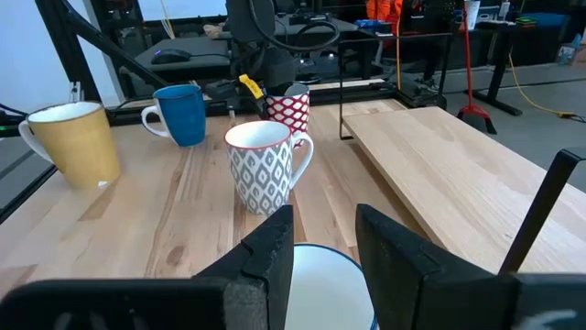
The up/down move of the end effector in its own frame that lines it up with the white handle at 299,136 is 42 mm down.
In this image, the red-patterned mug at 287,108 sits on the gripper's left.
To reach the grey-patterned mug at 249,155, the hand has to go left.
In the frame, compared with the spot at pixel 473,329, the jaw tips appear higher.
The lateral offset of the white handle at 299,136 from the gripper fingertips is 10 mm to the left.
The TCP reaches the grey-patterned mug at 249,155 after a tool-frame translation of 67 mm to the left, 52 mm down and 227 mm forward.
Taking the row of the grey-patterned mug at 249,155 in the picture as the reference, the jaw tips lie below it.
